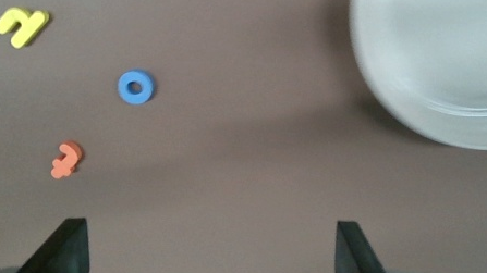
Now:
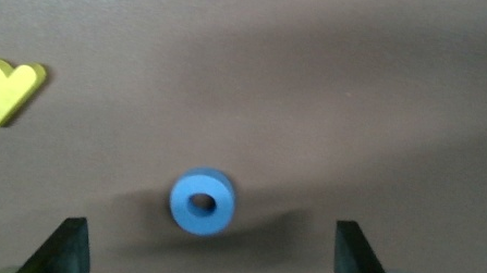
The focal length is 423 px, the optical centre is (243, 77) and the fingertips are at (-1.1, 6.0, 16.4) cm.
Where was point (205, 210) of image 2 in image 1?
[135, 90]
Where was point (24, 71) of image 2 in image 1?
[37, 15]
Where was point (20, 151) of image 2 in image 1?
[35, 59]
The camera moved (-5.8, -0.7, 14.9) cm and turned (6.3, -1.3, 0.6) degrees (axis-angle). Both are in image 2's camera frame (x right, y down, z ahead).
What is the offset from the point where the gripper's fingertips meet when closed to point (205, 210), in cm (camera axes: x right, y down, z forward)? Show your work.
Same point in image 1: (135, 90)
Lens distortion: small
With the camera's turn undone = (135, 90) rotated by (-6.3, 1.3, -0.6) degrees = (145, 138)
Shift in y = 138 - 210 = -72 px
Pixels from centre = 138 - 77 = 61 px
Depth = (focal length * move down - pixels from centre * move ahead) / shift = (423 * (-0.7) - 61 * 14.9) / (-72) = (-296.1 - 908.9) / (-72) = -1205 / (-72) = 16.7 cm
Right of the camera = (x - centre x) * depth / focal length = (205 - 243) * 16.7 / 423 = -1.5 cm
Down from the camera = (y - centre y) * depth / focal length = (210 - 77) * 16.7 / 423 = 5.3 cm
From the fingertips = (right, down, depth) - fingertips = (-1.5, 5.3, 16.7) - (-1.1, 6.0, 16.4) = (-0.4, -0.7, 0.3) cm
Between the fingers? yes
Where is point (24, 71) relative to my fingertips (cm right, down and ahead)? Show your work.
Same point in image 1: (37, 15)
Lens distortion: small
With the camera's turn undone = (37, 15) rotated by (-6.3, 1.3, -0.6) degrees = (50, 64)
Shift in x = 50 - 24 = 26 px
Pixels from centre = 50 - 243 = -193 px
Depth = (focal length * move right - pixels from centre * move ahead) / shift = (423 * (-5.8) - (-193) * 14.9) / 26 = (-2453.4 - (-2875.7)) / 26 = 422.3 / 26 = 16.2 cm
Right of the camera = (x - centre x) * depth / focal length = (24 - 243) * 16.2 / 423 = -8.4 cm
Down from the camera = (y - centre y) * depth / focal length = (71 - 77) * 16.2 / 423 = -0.2 cm
From the fingertips = (right, down, depth) - fingertips = (-8.4, -0.2, 16.2) - (-1.1, 6.0, 16.4) = (-7.3, -6.2, -0.2) cm
Between the fingers? no
